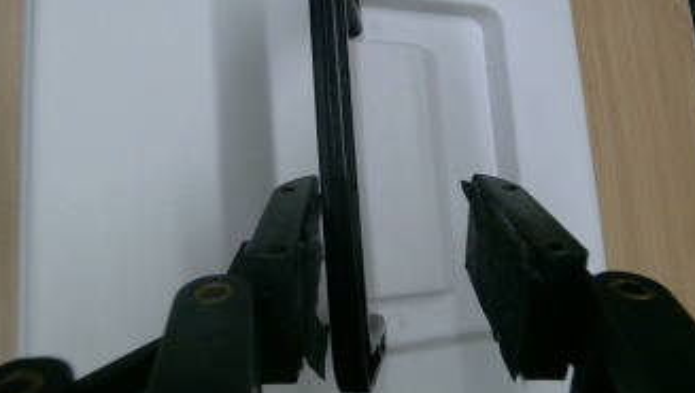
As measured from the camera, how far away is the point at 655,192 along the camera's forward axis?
359 millimetres

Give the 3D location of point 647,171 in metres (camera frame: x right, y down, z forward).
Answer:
(0.237, -0.020, 0.358)

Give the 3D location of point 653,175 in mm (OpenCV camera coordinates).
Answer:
(243, -17, 359)

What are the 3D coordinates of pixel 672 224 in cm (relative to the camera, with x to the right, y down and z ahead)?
(25.9, 2.2, 36.2)

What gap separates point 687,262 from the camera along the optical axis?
1.191 feet

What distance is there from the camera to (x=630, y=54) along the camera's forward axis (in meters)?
0.362

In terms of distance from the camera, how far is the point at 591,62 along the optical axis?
13.71 inches

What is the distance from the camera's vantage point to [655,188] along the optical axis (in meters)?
0.360

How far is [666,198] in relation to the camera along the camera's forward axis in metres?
0.362

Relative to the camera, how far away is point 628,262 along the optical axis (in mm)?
345

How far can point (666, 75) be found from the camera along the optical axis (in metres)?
0.373

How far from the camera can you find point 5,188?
0.232 meters
